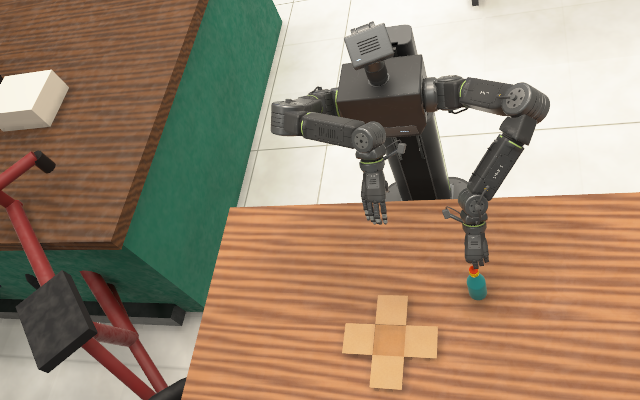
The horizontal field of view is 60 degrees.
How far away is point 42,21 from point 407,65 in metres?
2.481

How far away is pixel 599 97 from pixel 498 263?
5.261 ft

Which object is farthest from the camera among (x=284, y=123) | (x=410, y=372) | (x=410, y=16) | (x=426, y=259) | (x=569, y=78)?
(x=410, y=16)

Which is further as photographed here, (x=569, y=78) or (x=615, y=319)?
(x=569, y=78)

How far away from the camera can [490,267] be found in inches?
71.09

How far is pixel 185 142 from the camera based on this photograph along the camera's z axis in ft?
9.166

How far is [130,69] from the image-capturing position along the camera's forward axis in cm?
273.4

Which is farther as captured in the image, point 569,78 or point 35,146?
point 569,78

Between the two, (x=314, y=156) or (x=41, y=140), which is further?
(x=314, y=156)

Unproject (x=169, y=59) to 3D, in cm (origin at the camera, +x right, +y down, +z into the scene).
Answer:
(-72.0, -67.3, 268.0)

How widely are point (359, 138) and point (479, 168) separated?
1.185 feet

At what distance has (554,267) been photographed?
5.719 feet

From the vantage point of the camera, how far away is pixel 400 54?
71.34 inches

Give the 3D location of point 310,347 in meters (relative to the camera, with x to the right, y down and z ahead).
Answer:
(-0.031, 0.488, 1.851)

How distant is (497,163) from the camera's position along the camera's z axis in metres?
1.473

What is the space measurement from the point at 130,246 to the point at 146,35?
114.1 cm

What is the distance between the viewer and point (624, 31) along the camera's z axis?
3.091m

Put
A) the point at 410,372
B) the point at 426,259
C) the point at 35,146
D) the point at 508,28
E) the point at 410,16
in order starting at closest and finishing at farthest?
the point at 410,372, the point at 426,259, the point at 35,146, the point at 508,28, the point at 410,16

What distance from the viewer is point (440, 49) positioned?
344.0 cm

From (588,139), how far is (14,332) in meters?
3.366

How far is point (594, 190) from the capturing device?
104.85 inches

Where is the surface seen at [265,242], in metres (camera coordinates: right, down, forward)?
(-0.207, 0.161, 2.126)

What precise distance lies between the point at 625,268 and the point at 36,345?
1.925 metres
